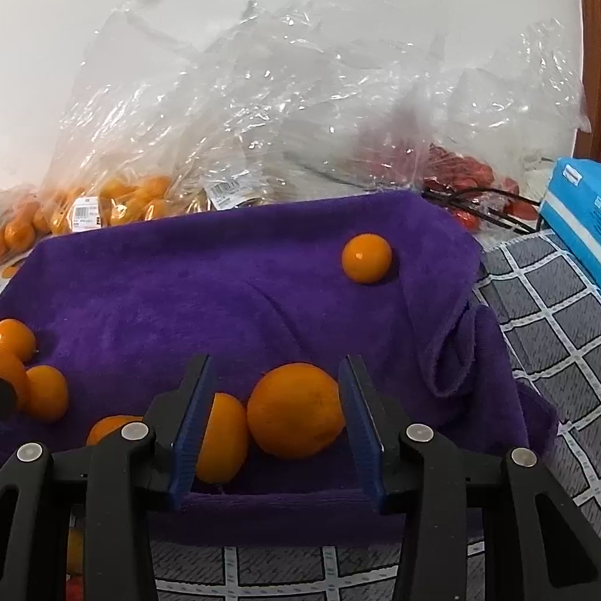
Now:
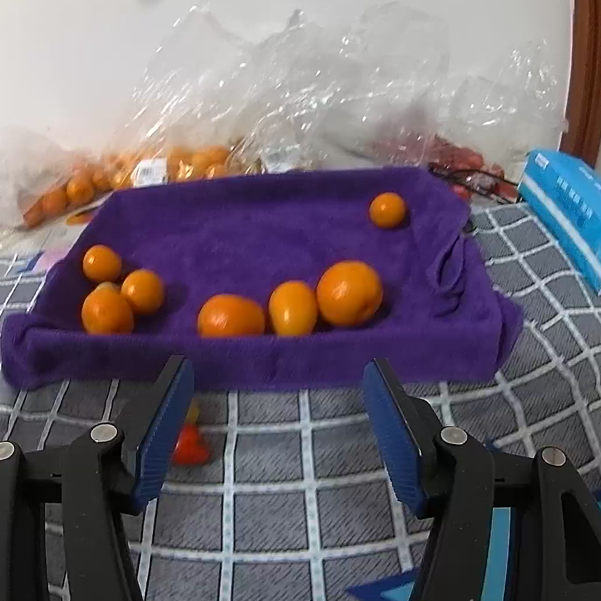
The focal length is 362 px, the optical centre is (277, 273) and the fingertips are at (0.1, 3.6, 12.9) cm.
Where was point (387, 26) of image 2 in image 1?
[358, 0]
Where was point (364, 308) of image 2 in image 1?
[318, 438]
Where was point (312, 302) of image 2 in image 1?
[242, 426]
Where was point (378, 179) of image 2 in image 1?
[355, 212]
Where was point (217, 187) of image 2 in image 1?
[149, 233]
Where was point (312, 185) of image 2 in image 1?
[267, 224]
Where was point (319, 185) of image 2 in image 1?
[276, 224]
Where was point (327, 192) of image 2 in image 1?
[287, 234]
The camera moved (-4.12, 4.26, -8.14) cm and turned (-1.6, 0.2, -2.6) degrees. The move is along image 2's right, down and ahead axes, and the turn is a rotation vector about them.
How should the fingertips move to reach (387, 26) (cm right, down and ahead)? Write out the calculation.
Same point in image 1: (358, 0)
Lens distortion: too large to triangulate
Estimated depth ~ 22.6 cm
Right of the camera ~ 8.7 cm
Down from the camera ~ -19.4 cm
From the fingertips = (right, down, depth) - fingertips = (8.7, -19.4, 22.6) - (0.1, 3.6, 12.9) = (8.6, -23.0, 9.7) cm
Between the fingers? no
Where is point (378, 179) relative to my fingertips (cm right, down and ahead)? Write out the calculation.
Same point in image 1: (355, 212)
Lens distortion: too large to triangulate
Estimated depth ~ 33.5 cm
Right of the camera ~ 9.9 cm
Down from the camera ~ -9.1 cm
From the fingertips = (right, down, depth) - fingertips = (9.9, -9.1, 33.5) - (0.1, 3.6, 12.9) = (9.8, -12.7, 20.6) cm
Between the fingers? no
